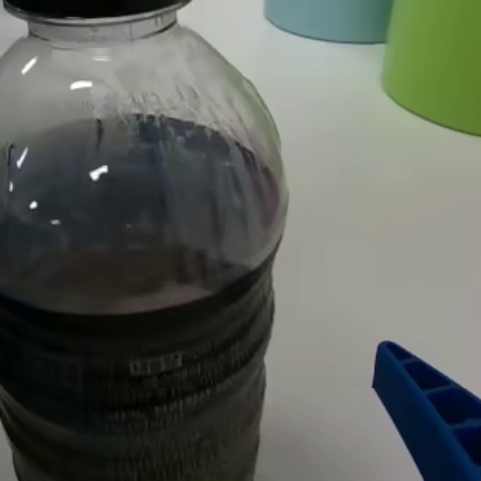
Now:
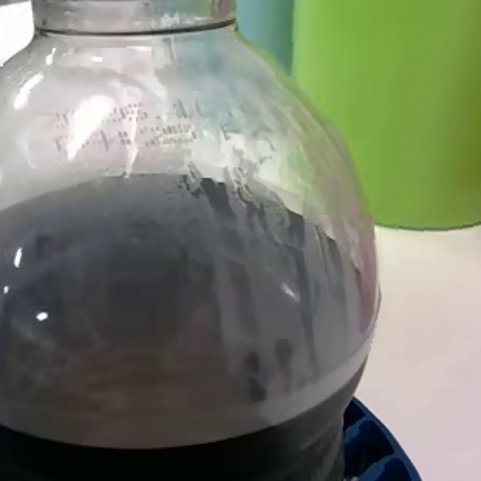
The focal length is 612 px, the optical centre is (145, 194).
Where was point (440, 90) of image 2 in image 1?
out of view
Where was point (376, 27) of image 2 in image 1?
out of view
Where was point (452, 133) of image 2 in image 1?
out of view
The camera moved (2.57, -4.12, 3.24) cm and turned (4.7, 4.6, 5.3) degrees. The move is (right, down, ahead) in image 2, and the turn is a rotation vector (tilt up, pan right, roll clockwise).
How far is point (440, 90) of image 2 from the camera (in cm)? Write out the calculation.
In image 1: out of view, so can't triangulate
Depth ≈ 31.7 cm
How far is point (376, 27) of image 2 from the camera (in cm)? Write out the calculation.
In image 1: out of view, so can't triangulate
Depth ≈ 31.7 cm
